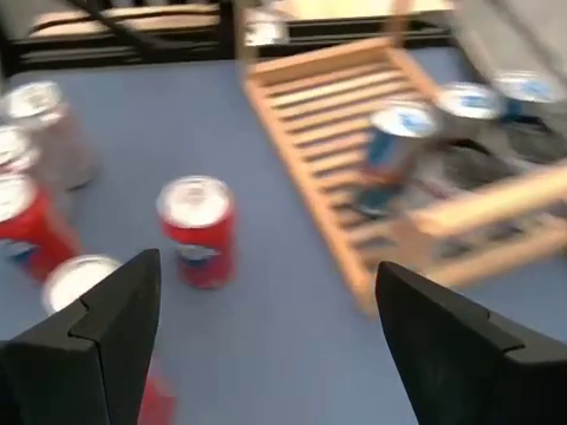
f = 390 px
Question: Is the red can @ 194,204 more than 14 centimetres wide from edge to edge? Reply YES or NO.
Answer: NO

Question: Where the silver can @ 37,108 is the reference, is the red can @ 194,204 right or left of it in the photo?
Answer: right

Question: Is the red can @ 194,204 to the right of the shiny metal can @ 469,104 or to the left of it, in the image?
Answer: left

Question: Which is it in the photo: is the red can @ 194,204 up or down from the silver can @ 37,108?
Answer: down

